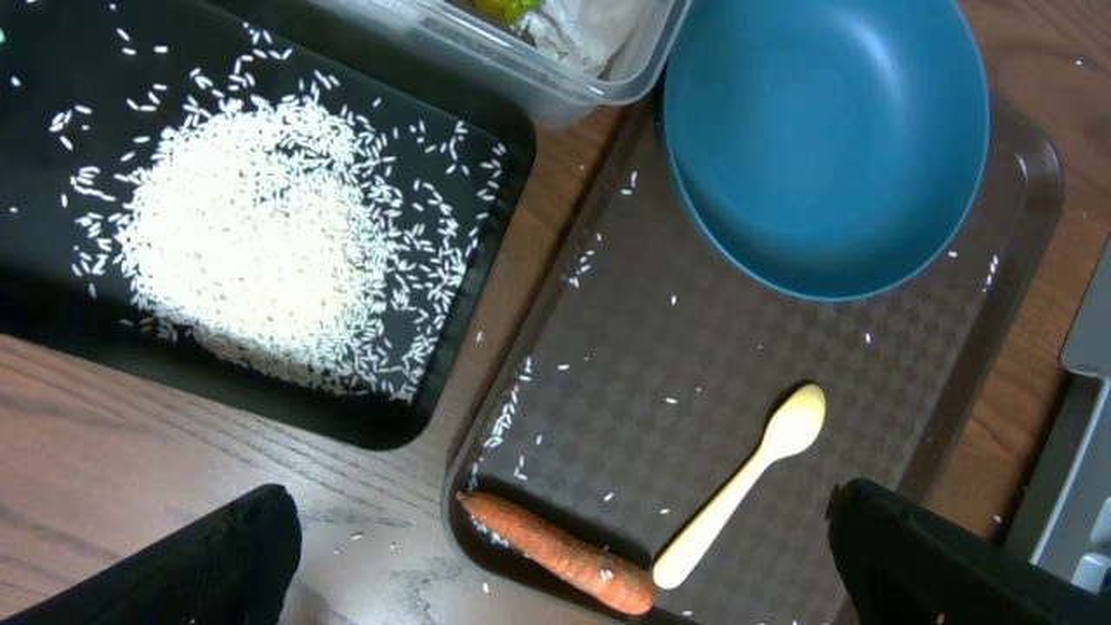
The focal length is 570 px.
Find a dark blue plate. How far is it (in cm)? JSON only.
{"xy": [827, 89], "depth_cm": 35.5}
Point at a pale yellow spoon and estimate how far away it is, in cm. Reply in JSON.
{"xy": [795, 422], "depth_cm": 36.1}
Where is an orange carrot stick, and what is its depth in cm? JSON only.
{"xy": [587, 566], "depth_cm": 32.3}
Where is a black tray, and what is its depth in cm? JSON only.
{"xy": [66, 61], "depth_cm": 27.2}
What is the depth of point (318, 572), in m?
0.313
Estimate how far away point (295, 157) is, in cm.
29.5
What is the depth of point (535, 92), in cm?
27.6
